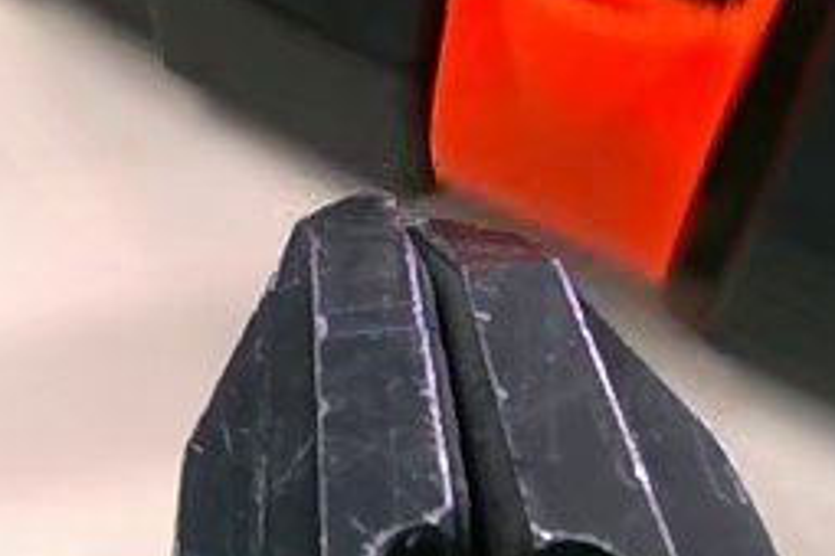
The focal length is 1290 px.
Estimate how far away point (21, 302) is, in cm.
15.1
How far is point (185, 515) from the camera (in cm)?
6.5
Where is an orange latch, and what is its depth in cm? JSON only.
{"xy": [587, 86], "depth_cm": 12.5}
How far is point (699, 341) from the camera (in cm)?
14.7
